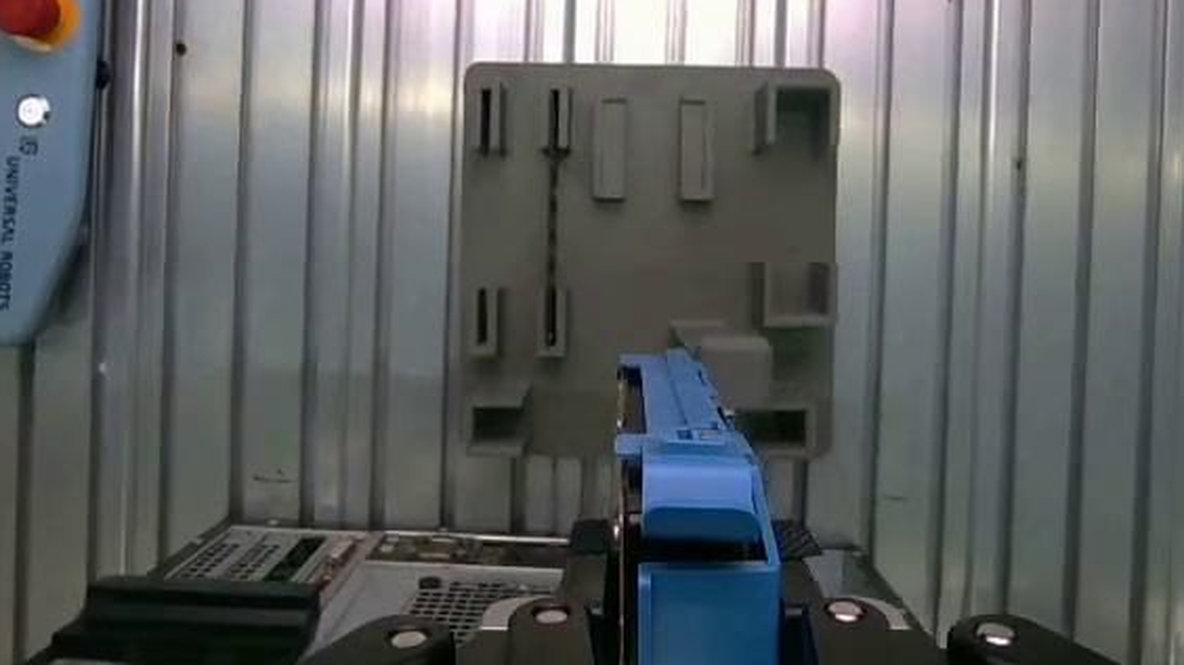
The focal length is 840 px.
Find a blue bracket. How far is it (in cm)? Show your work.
Position in the image: (710, 607)
Endpoints: (643, 548), (772, 536)
Size in the image = sqrt((772 - 643)**2 + (548 - 536)**2) = 130 px
True size ~ 2.0 cm
Distance from the camera = focal length * true size / size in the image = 840 * 2.0 / 130 = 12.9 cm
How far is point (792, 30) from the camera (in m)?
0.47
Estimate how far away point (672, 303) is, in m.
0.46
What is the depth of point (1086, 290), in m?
0.48
